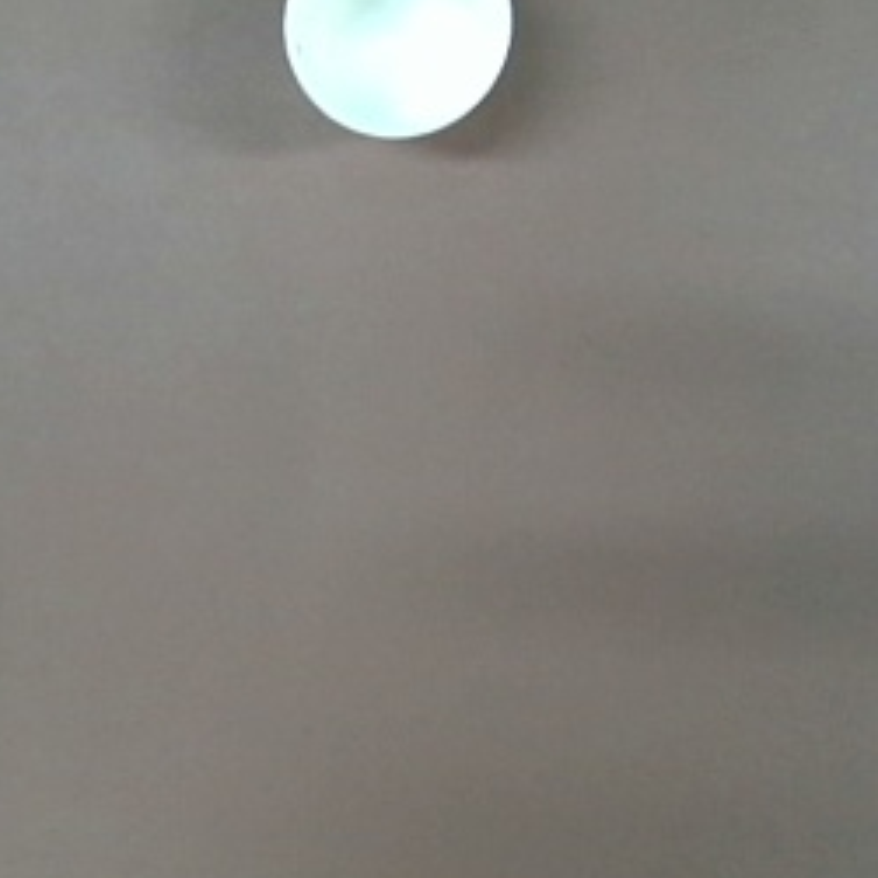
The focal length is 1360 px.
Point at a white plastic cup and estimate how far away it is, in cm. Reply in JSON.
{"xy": [400, 1], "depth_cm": 50.9}
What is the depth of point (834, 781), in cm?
58.4
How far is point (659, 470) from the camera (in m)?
0.566
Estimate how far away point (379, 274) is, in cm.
55.8
